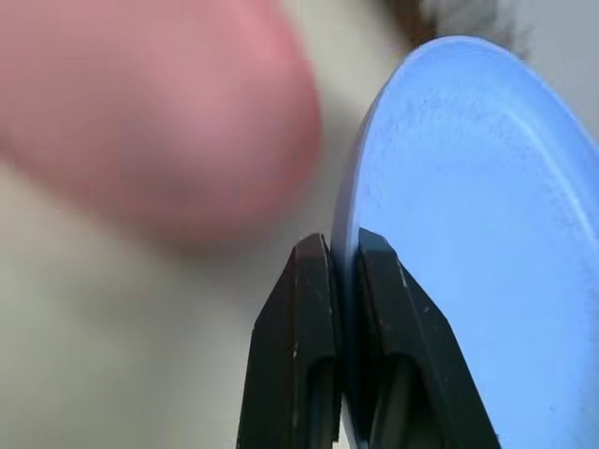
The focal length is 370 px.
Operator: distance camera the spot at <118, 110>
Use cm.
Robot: approx. 17.1cm
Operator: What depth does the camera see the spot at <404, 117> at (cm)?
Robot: approx. 14.0cm
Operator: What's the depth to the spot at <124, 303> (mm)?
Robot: approx. 146mm
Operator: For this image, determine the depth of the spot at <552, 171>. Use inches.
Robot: approx. 7.9in
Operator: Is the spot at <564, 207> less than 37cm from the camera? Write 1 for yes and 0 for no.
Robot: 1
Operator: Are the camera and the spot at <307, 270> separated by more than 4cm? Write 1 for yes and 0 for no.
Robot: 1
